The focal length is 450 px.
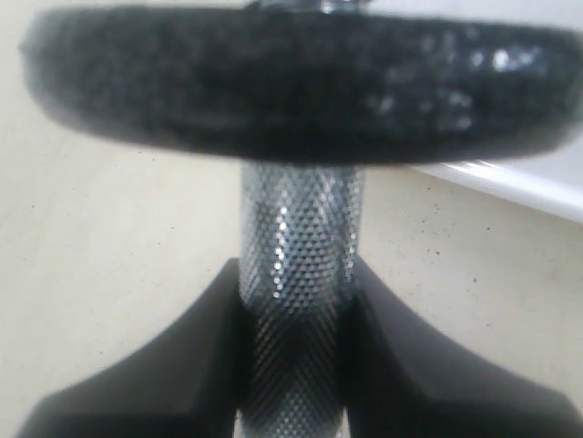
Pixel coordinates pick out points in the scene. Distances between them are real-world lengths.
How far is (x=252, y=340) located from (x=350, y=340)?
0.02 meters

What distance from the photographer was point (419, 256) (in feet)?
0.74

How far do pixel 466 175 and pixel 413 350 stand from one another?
17.9cm

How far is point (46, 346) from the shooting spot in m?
0.28

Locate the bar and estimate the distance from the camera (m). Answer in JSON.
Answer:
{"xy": [301, 247], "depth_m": 0.090}

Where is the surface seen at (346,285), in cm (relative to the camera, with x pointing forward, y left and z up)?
(9.7, -1.2, -1.9)

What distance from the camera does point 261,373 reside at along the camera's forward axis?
96 millimetres

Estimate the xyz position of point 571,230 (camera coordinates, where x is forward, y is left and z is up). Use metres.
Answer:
(0.209, -0.130, -0.015)

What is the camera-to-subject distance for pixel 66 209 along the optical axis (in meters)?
0.31

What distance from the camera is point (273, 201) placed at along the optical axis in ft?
0.29

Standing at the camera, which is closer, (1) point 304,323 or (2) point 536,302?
(1) point 304,323

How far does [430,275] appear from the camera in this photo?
8.71 inches

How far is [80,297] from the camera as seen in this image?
0.918 ft

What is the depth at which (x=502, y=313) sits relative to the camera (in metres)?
0.21

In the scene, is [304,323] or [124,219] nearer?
[304,323]

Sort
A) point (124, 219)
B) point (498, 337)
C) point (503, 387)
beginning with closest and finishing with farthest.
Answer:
point (503, 387), point (498, 337), point (124, 219)

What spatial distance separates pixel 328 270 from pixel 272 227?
15 millimetres

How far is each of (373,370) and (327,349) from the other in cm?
1.6

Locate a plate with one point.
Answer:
[301,91]
